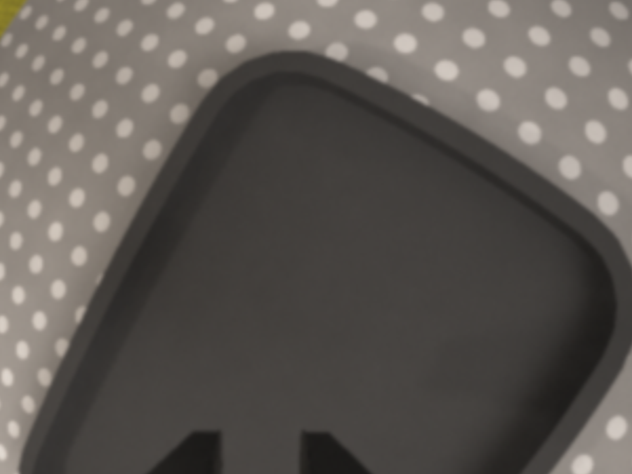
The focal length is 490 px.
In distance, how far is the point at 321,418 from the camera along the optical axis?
0.425 ft

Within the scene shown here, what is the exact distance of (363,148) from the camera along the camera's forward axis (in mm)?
137

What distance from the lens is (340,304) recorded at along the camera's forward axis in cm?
13.3

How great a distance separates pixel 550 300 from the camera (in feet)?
0.400

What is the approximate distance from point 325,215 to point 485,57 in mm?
68

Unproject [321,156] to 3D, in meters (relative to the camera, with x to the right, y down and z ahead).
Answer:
(0.002, -0.023, 0.139)

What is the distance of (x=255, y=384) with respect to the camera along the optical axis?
0.134 meters

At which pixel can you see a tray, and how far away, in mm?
(338, 323), 132 mm

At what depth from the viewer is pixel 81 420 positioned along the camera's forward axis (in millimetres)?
144

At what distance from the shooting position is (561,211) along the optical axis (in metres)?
0.115

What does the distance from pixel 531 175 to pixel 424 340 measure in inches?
2.02

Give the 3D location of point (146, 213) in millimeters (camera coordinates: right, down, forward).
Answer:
(-48, -8, 137)

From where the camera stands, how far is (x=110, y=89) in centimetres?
16.0
